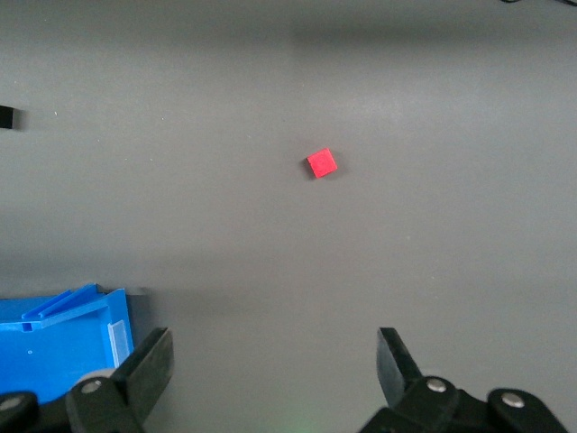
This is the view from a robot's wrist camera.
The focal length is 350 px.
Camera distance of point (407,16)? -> Close to 53.0 cm.
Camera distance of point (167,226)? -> Close to 60.0 cm.
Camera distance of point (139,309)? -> Close to 63.1 cm.
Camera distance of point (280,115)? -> Close to 56.2 cm.
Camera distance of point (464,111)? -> Close to 55.4 cm.
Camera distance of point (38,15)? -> Close to 54.4 cm.
